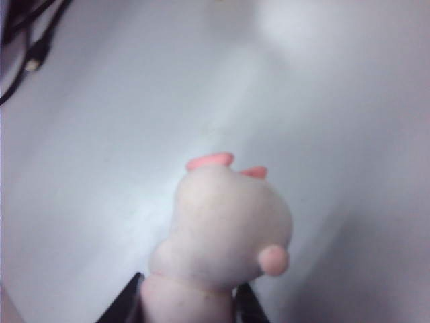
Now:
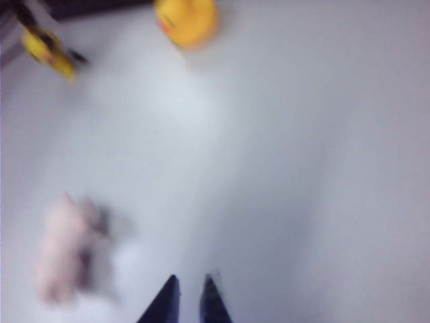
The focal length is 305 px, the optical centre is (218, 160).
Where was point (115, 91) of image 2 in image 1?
[314, 44]
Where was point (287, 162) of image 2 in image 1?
out of view
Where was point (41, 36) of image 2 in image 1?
out of view
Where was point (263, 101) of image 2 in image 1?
out of view
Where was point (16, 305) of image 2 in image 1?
out of view
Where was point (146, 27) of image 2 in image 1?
out of view
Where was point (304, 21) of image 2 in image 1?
out of view
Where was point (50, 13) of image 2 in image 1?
out of view
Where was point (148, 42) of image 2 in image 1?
out of view
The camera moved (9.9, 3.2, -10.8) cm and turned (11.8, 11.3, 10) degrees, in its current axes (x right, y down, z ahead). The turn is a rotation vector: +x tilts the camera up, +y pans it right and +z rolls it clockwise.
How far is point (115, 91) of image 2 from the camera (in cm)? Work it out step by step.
In image 1: (314, 44)
Lens distortion: small
Without the rotation = (314, 44) rotated by (-11.8, -11.3, -10) degrees = (233, 106)
Disparity in x = 233 - 115 = 118 px
Pixels from centre = 233 - 218 = 15 px
Depth = (focal length * move right - pixels from centre * move ahead) / disparity = (305 * 9.9 - 15 * (-10.8)) / 118 = (3019.5 - (-162)) / 118 = 3181.5 / 118 = 27.0 cm
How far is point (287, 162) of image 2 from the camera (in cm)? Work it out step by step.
In image 1: out of view, so can't triangulate
Estimated depth: about 19.3 cm
